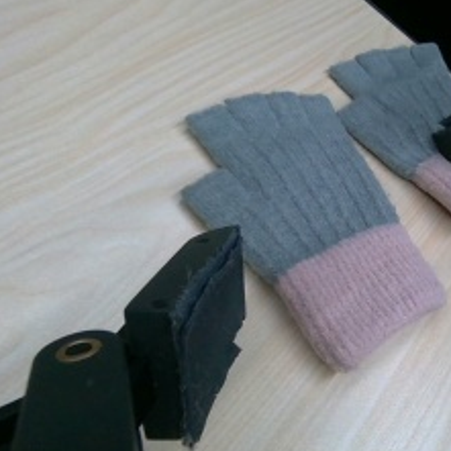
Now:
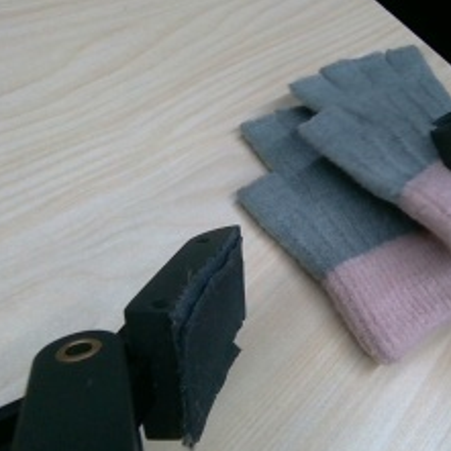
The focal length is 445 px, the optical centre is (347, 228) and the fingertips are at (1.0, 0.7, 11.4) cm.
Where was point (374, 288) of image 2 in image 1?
[330, 291]
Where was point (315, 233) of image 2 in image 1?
[266, 234]
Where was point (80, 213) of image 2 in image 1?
[1, 221]
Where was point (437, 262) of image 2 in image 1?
[399, 259]
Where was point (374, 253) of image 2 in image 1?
[331, 253]
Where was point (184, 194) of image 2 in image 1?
[122, 196]
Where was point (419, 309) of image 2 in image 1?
[378, 311]
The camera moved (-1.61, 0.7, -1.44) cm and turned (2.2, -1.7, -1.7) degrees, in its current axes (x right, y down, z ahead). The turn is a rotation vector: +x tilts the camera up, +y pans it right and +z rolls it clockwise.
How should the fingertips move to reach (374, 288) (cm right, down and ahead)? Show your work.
Same point in image 1: (330, 291)
Lens distortion: small
Without the rotation = (330, 291) rotated by (-2.2, 1.7, 1.7) degrees = (341, 308)
Disparity in x = 341 − 374 = -33 px
Pixels from centre = 341 − 347 = -6 px
Depth = (focal length × move right − pixels from centre × move ahead) / disparity = (445 × (-1.61) − (-6) × (-1.44)) / (-33) = (-716.45 − 8.64) / (-33) = -725.09 / (-33) = 22.0 cm
Right of the camera = (x − centre x) × depth / focal length = (374 − 347) × 22.0 / 445 = 1.3 cm
Down from the camera = (y − centre y) × depth / focal length = (288 − 228) × 22.0 / 445 = 3.0 cm
Offset = (right, down, depth) − fingertips = (1.3, 3.0, 22.0) − (1.0, 0.7, 11.4) = (0.3, 2.3, 10.6) cm
Between the fingers? no
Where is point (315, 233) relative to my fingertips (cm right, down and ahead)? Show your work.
Same point in image 1: (266, 234)
Lens distortion: small
Without the rotation = (266, 234) rotated by (-2.2, 1.7, 1.7) degrees = (279, 249)
Disparity in x = 279 − 315 = -36 px
Pixels from centre = 279 − 347 = -68 px
Depth = (focal length × move right − pixels from centre × move ahead) / disparity = (445 × (-1.61) − (-68) × (-1.44)) / (-36) = (-716.45 − 97.92) / (-36) = -814.37 / (-36) = 22.6 cm
Right of the camera = (x − centre x) × depth / focal length = (315 − 347) × 22.6 / 445 = -1.6 cm
Down from the camera = (y − centre y) × depth / focal length = (233 − 228) × 22.6 / 445 = 0.3 cm
Offset = (right, down, depth) − fingertips = (-1.6, 0.3, 22.6) − (1.0, 0.7, 11.4) = (-2.6, -0.4, 11.2) cm
Between the fingers? no
